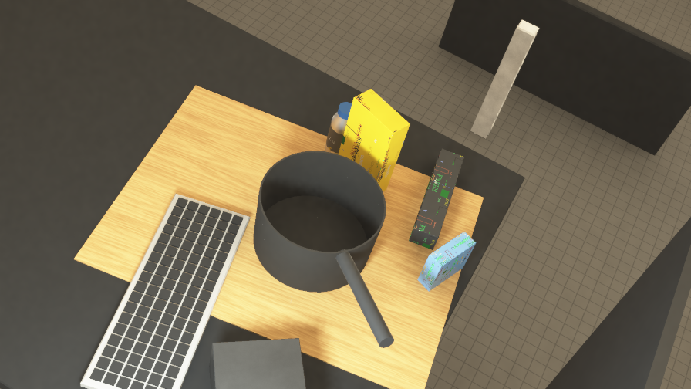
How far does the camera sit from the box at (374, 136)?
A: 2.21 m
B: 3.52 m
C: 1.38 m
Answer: C: 1.38 m
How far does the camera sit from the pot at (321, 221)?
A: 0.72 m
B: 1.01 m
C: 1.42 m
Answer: C: 1.42 m
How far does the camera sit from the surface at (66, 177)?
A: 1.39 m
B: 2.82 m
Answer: A: 1.39 m
